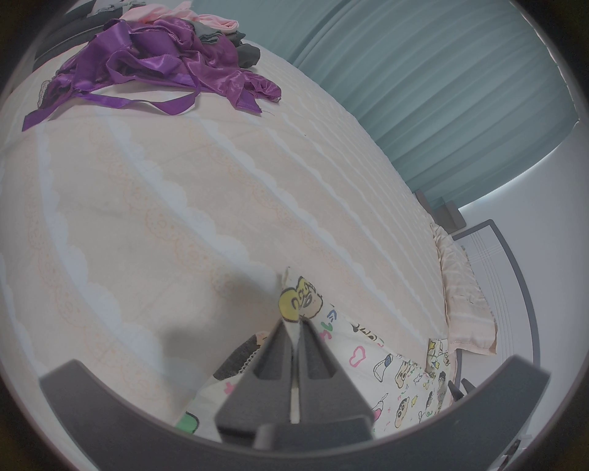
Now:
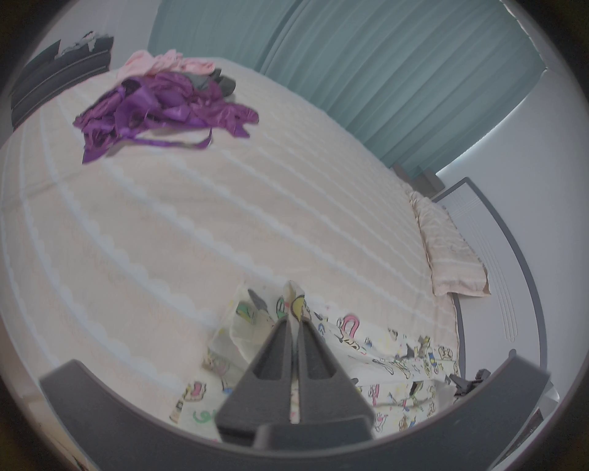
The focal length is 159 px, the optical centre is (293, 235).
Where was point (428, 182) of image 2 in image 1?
[450, 217]
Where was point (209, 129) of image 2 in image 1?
[197, 90]
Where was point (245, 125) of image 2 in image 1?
[258, 99]
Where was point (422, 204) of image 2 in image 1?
[447, 242]
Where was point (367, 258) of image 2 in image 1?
[400, 330]
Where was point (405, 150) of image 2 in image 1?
[431, 178]
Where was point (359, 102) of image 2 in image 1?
[393, 117]
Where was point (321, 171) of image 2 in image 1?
[355, 187]
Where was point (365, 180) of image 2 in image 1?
[398, 207]
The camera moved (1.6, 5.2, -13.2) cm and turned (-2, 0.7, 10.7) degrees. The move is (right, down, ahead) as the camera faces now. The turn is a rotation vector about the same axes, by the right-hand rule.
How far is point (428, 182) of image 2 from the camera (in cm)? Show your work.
Match in image 1: (450, 217)
Lens distortion: too large to triangulate
Estimated depth ≈ 108.6 cm
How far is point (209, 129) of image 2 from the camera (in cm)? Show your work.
Match in image 1: (197, 90)
Lens distortion: too large to triangulate
Estimated depth ≈ 27.1 cm
